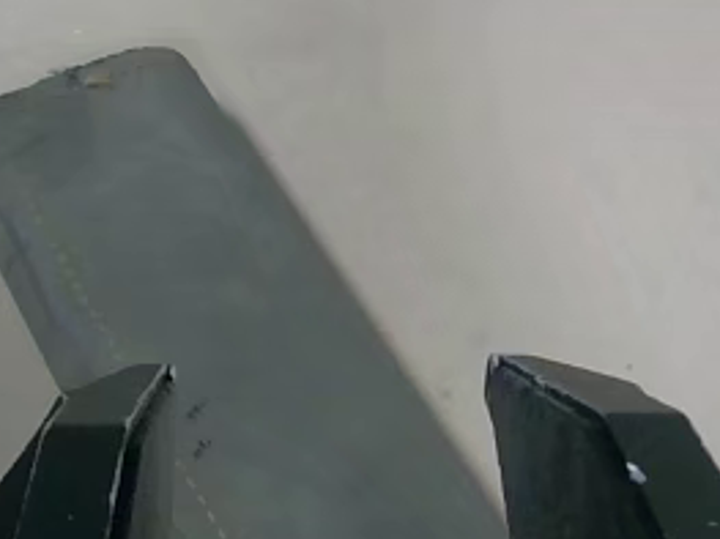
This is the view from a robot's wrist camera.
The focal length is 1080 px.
In this photo, of the surface at [428, 190] and the surface at [524, 362], the one closer to the camera is the surface at [524, 362].
Between the surface at [365, 105] and the surface at [362, 477], the greater distance from the camera belongs to the surface at [365, 105].
By my estimate, the surface at [283, 116] is 0.25 m from the camera.
The surface at [526, 441] has a depth from the camera of 0.10 m.
Looking through the camera, the surface at [606, 491] is about 0.08 m away.
